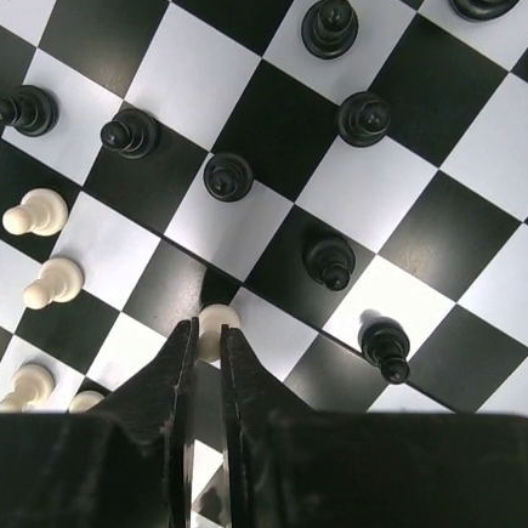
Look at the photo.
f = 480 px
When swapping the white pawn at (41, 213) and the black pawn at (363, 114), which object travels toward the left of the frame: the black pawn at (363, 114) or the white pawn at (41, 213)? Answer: The black pawn.
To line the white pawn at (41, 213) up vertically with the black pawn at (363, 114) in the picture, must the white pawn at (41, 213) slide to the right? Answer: Yes.
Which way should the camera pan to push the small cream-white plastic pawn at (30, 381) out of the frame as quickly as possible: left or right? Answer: Right.
